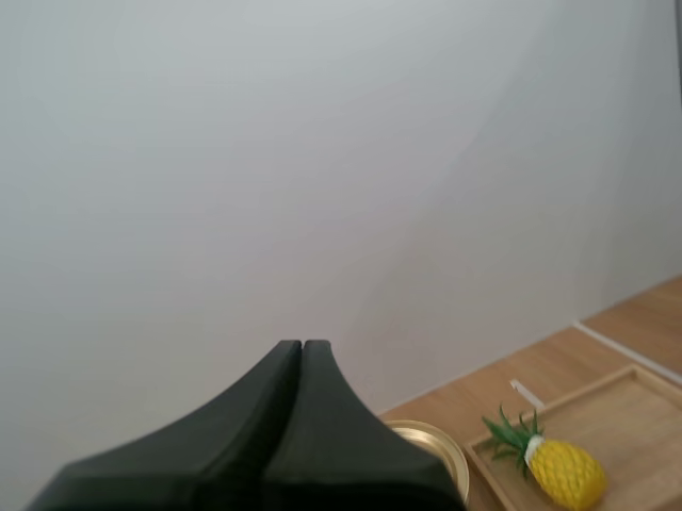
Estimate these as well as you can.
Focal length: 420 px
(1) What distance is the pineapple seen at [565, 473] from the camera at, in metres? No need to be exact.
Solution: approximately 0.41 metres
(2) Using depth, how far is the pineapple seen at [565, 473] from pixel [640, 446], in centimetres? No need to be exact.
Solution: approximately 13 centimetres
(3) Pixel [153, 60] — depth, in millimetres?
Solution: approximately 462 millimetres
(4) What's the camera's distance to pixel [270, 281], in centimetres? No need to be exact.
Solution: approximately 57 centimetres
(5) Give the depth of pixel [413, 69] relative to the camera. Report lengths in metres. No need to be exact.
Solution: approximately 0.54 metres
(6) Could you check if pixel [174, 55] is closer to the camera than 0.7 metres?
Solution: yes
